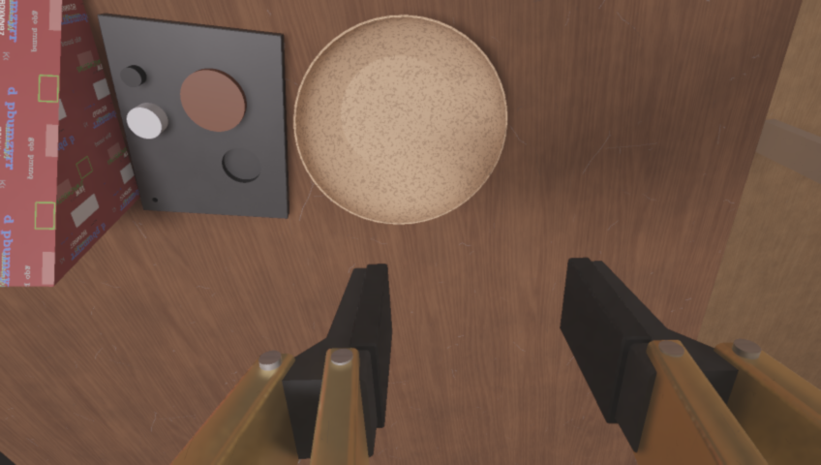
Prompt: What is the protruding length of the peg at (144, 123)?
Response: About 0.011 metres

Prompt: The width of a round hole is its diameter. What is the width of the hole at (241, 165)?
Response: About 0.027 metres

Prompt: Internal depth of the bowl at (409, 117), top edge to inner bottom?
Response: About 0.035 metres

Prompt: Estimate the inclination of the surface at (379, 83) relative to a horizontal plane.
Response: About 0 deg

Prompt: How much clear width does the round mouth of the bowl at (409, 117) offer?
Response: About 0.137 metres

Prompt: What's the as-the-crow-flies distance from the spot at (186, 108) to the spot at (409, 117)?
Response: About 0.149 metres

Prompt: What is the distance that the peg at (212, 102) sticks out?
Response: About 0.006 metres

